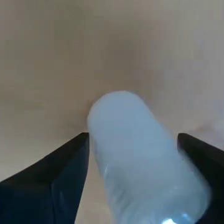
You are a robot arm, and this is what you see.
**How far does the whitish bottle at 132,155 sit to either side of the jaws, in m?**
0.003 meters left

